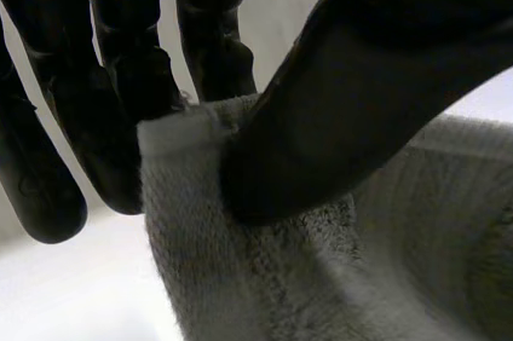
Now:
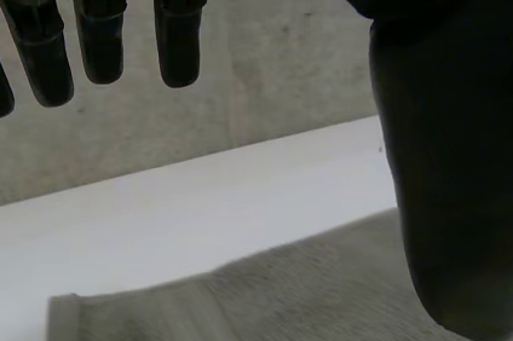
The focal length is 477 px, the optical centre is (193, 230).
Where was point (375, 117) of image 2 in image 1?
hidden
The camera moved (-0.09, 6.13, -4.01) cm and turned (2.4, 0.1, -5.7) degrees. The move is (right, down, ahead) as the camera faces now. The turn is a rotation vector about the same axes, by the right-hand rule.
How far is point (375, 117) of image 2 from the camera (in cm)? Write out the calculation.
In image 1: hidden, so can't triangulate
Depth ~ 74.4 cm
